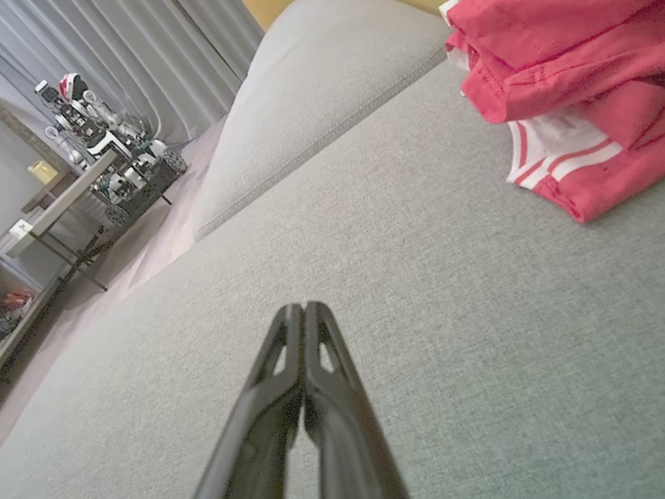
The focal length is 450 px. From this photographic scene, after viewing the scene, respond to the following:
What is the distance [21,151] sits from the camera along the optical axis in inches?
132.88

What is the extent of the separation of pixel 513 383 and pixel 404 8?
2.957 feet

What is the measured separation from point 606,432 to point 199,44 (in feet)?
13.501

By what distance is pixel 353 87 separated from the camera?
0.713m

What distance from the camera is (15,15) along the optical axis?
3.491m

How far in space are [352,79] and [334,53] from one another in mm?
193

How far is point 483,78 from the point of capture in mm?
259

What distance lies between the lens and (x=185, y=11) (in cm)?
356.0

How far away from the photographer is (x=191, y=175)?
2.976 metres

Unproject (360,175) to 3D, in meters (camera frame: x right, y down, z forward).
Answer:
(0.022, -0.061, 0.377)

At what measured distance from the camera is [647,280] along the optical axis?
18.6 centimetres

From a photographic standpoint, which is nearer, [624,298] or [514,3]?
[624,298]

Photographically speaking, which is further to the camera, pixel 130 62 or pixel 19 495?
pixel 130 62

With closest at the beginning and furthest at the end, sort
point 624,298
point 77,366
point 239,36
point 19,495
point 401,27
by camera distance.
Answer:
1. point 624,298
2. point 19,495
3. point 77,366
4. point 401,27
5. point 239,36

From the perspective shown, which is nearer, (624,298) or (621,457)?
(621,457)

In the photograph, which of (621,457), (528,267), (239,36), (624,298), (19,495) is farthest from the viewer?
(239,36)

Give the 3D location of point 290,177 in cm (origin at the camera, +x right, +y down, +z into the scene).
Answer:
(-5.0, -8.4, 52.4)

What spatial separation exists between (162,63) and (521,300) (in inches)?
164.16

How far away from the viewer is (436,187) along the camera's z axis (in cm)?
29.9

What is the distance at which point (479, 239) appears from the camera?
246 millimetres

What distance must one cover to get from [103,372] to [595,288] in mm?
439

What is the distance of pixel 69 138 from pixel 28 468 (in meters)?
3.022

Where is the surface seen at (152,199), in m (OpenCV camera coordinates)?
(-1.209, -0.332, 2.927)
